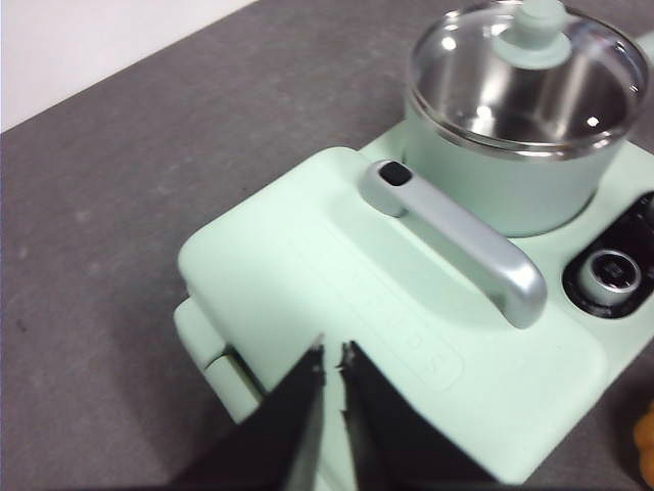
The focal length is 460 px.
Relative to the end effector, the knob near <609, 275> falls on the right.
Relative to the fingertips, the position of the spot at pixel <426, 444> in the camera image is lower.
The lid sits 0.303 m from the camera.
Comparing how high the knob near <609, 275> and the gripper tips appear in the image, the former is higher.
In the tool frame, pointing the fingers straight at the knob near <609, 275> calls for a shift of 0.177 m to the right and 0.053 m down.
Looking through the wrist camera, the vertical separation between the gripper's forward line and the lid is 0.066 m up.
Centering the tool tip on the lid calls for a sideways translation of 0.126 m to the right.
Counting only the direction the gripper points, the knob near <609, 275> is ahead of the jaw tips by 0.172 m.
